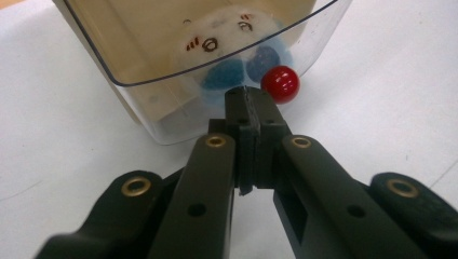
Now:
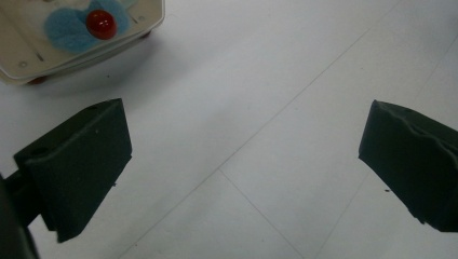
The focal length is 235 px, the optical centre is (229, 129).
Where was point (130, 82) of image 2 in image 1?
hidden
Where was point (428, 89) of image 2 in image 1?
out of view
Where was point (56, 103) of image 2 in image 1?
[181, 141]
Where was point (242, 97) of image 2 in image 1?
[397, 141]
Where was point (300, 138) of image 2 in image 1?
out of view
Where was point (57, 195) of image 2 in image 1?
on the gripper
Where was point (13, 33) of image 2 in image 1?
[143, 62]
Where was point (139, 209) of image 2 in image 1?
out of view
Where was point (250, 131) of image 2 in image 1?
hidden
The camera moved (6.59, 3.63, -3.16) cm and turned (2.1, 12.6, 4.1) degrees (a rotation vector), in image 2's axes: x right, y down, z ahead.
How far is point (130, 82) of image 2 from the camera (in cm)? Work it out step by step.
Same point in image 1: hidden, so can't triangulate
Estimated depth ≈ 19.4 cm
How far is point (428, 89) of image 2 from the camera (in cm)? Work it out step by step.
Same point in image 1: out of view, so can't triangulate
Estimated depth ≈ 27.1 cm
